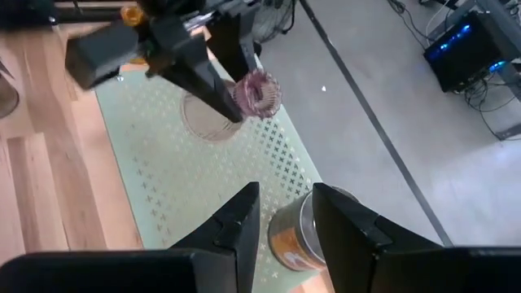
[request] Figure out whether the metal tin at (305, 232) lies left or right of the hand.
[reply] right
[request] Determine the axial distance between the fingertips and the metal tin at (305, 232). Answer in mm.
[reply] approximately 94 millimetres
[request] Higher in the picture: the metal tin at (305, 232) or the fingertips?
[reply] the fingertips
